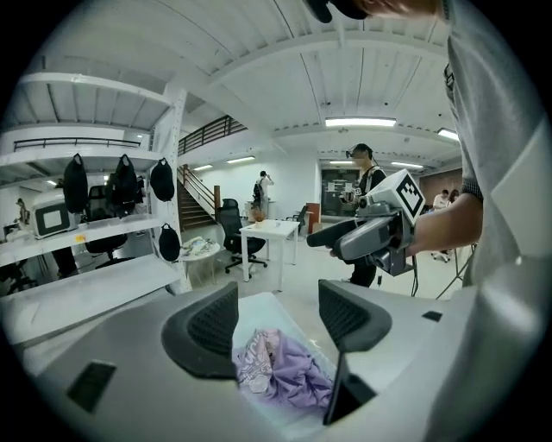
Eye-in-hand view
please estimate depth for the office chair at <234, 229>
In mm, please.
It's 1976 mm away.
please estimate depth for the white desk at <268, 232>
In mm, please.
It's 1456 mm away.
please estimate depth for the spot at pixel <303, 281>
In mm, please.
It's 1709 mm away.
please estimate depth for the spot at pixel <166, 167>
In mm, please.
It's 611 mm away.
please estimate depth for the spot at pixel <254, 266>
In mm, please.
It's 2106 mm away.
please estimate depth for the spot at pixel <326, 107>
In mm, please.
It's 1837 mm away.
